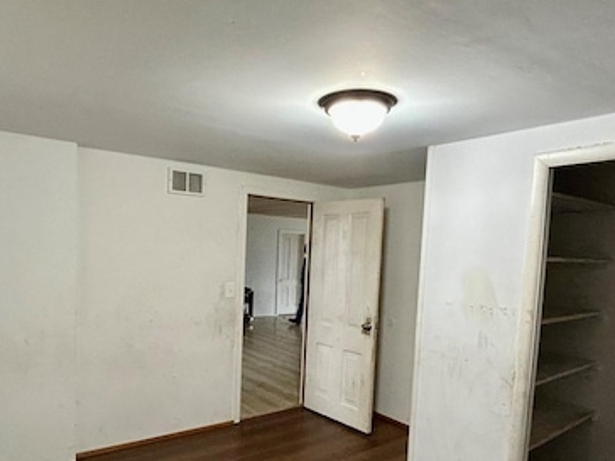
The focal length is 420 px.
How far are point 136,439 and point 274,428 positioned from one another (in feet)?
4.05

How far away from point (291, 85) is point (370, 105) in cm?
33

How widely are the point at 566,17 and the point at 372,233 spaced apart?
103 inches

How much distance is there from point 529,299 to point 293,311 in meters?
7.83

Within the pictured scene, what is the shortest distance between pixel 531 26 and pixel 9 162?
2.81 meters

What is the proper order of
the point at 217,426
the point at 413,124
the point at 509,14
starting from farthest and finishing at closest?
the point at 217,426, the point at 413,124, the point at 509,14

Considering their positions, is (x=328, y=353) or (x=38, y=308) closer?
(x=38, y=308)

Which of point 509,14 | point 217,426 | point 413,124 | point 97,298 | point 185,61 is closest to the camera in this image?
point 509,14

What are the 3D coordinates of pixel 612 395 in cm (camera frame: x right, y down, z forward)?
(197, 111, 283)

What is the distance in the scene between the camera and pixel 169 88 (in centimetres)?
183

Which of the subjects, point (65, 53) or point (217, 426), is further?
point (217, 426)

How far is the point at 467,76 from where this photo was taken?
5.56ft

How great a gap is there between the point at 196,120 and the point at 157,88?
0.45 meters

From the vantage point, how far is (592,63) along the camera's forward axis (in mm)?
1589

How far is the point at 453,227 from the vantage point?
8.53 feet

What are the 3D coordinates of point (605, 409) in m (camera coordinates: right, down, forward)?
(1.94, 1.20, 2.84)

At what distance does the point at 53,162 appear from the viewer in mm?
2741

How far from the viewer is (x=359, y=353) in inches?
149

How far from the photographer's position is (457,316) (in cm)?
252

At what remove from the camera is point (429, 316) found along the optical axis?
2.65 meters

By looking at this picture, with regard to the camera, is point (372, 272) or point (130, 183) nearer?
point (130, 183)

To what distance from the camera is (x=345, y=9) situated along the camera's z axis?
1238mm

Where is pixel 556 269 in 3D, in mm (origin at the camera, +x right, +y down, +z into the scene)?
(1783, 318, 3239)
